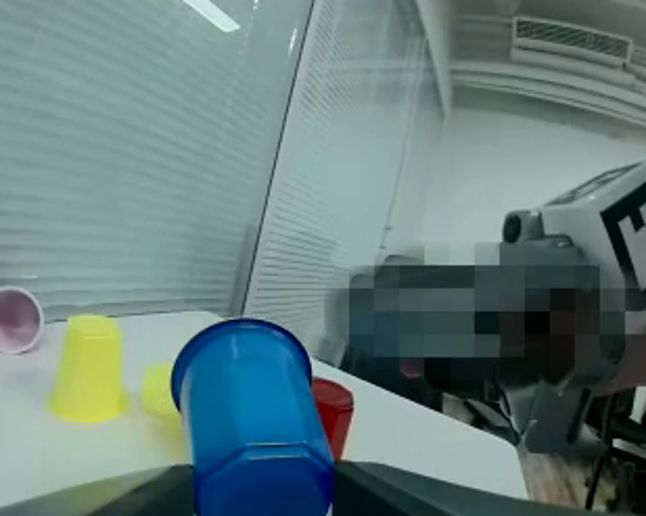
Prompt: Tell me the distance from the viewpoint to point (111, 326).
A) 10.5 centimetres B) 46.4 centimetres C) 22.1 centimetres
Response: C

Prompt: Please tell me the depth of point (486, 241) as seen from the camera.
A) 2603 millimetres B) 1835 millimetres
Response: A

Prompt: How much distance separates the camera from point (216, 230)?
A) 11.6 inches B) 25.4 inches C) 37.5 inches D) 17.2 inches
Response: B

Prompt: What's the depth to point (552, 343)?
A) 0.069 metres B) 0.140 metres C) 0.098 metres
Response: B

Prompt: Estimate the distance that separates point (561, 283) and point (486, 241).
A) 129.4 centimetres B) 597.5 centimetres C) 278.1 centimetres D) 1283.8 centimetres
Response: C

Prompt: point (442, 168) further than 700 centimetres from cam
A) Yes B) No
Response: B

